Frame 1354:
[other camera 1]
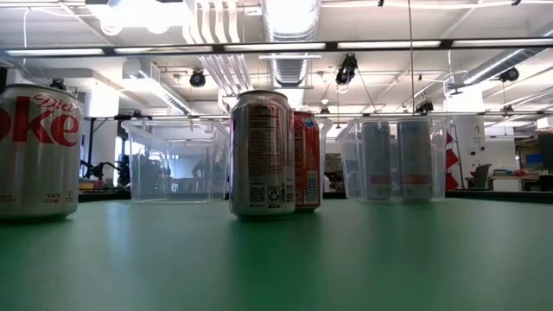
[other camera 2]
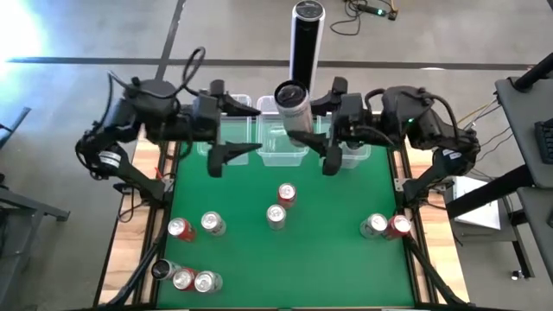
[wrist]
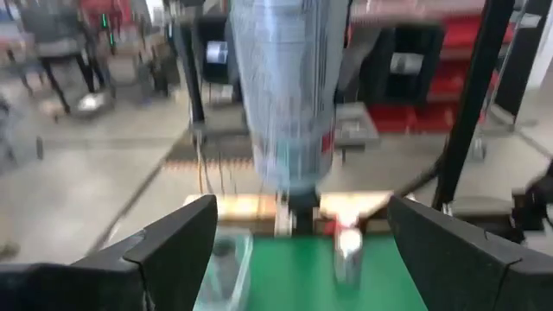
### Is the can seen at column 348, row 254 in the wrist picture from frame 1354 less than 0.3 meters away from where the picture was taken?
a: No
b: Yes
a

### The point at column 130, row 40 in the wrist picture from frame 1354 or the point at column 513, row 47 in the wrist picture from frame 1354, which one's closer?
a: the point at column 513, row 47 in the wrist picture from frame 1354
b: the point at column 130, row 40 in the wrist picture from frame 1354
a

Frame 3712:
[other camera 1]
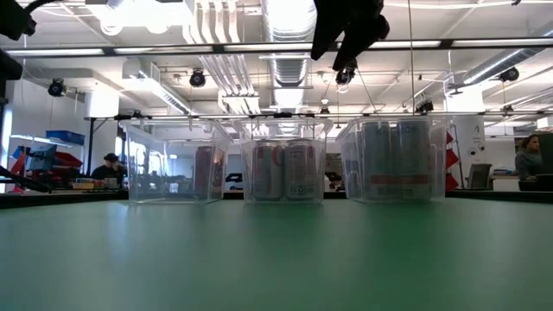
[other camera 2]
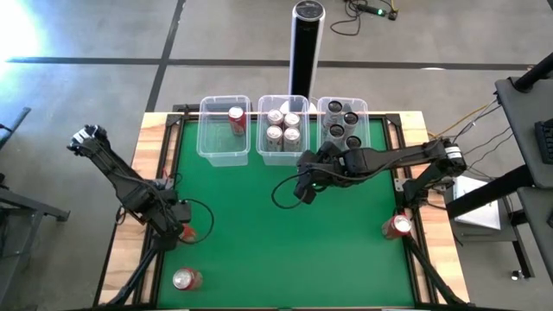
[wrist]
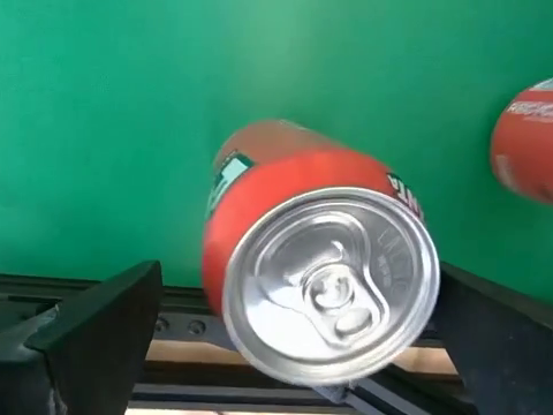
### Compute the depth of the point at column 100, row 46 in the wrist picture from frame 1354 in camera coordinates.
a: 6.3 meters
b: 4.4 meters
b

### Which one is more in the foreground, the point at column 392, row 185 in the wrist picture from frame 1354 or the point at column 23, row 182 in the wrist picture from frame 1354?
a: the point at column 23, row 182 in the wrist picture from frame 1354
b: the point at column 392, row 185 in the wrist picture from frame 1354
b

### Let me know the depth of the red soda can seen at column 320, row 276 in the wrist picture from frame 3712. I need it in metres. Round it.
0.1 meters

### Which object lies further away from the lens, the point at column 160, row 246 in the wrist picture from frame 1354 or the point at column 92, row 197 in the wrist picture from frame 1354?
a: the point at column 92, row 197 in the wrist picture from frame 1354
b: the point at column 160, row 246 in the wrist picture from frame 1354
a

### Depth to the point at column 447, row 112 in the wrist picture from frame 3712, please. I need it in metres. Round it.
0.2 meters

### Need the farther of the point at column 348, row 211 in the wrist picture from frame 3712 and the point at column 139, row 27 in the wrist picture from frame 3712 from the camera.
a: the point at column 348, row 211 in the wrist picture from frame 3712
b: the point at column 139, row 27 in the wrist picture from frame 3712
b

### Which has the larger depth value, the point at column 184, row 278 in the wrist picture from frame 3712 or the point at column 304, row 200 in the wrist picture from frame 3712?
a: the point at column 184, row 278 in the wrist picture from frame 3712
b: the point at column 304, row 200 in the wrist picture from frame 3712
a

